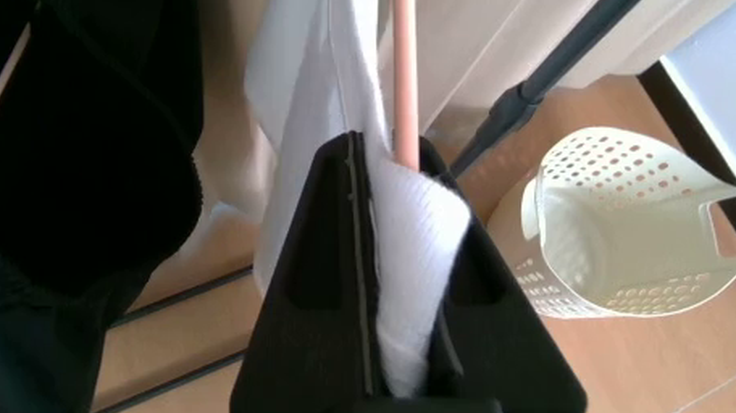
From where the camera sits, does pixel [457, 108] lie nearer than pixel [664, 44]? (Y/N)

Y

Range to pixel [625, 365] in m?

about 1.29 meters

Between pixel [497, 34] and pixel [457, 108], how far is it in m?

about 0.32 meters

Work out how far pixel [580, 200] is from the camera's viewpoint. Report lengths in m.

about 1.31 meters

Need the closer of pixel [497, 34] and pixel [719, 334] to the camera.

pixel [497, 34]

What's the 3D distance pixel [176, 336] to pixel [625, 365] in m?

about 1.03 meters

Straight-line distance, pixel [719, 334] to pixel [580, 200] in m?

about 0.47 meters

